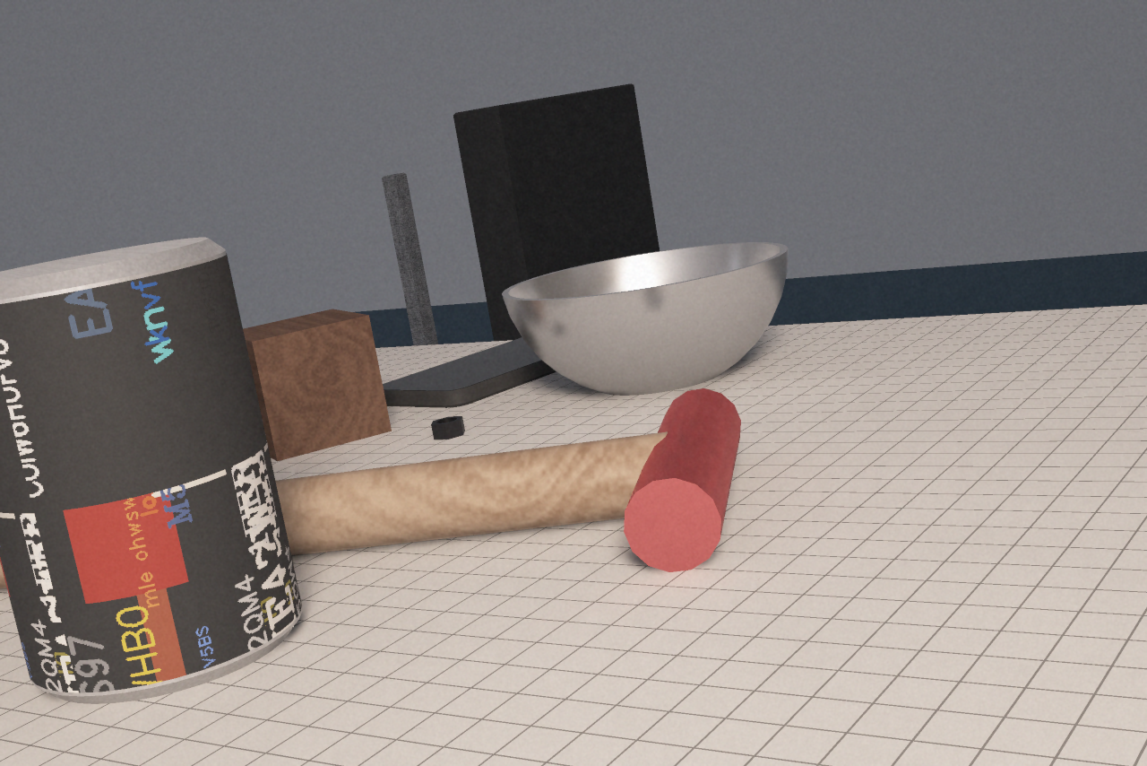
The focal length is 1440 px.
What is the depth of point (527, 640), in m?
0.362
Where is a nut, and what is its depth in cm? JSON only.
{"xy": [448, 428], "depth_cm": 60.6}
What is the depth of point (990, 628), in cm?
32.2
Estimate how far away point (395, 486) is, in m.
0.452
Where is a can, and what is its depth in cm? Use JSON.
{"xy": [136, 475], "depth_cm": 35.4}
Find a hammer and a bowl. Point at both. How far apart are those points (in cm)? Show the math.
Hammer: at (539, 491), depth ~ 44.1 cm
Bowl: at (651, 319), depth ~ 58.8 cm
Gap in the image plane ~ 7.3 cm
Depth gap = 58.8 - 44.1 = 14.7 cm
Total distance = sqrt(gap in the image plane**2 + depth gap**2) = sqrt(7.3**2 + 14.7**2) = 16.4 cm
